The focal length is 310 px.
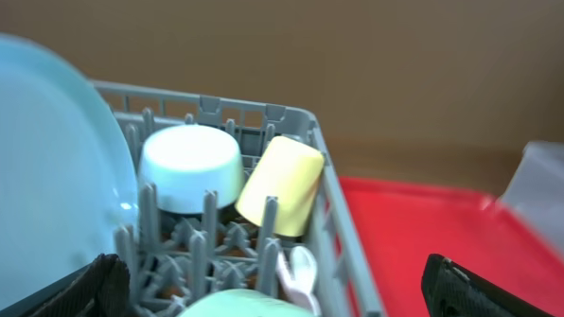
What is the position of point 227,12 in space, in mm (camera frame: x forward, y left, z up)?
(513, 91, 244)

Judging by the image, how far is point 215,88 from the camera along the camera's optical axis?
0.57 metres

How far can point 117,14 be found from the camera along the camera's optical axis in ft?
1.64

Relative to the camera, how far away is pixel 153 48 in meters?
0.53

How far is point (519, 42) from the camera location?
1.985ft

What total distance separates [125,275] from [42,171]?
16.5 cm

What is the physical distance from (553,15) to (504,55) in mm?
98

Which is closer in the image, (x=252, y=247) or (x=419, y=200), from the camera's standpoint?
(x=252, y=247)

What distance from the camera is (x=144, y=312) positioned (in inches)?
9.12

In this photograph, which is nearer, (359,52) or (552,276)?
(552,276)

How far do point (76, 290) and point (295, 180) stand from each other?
8.85 inches

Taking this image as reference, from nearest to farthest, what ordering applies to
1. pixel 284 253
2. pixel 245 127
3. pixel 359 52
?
1. pixel 284 253
2. pixel 245 127
3. pixel 359 52

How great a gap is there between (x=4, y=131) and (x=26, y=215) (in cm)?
5.4

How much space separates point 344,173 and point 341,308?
0.31 m

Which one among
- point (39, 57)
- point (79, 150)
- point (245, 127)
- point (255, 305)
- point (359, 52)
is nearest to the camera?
point (255, 305)

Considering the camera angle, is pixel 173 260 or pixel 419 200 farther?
pixel 419 200

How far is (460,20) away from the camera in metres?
0.57

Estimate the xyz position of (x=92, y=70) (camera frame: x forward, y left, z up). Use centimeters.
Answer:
(53.2, 33.4, 15.5)

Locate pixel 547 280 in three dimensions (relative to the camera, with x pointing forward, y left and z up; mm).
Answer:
(357, -308, -142)

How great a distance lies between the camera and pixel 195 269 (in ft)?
0.74

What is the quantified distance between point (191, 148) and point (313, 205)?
137 mm

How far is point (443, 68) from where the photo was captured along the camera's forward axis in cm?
61.0

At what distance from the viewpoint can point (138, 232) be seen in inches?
10.57
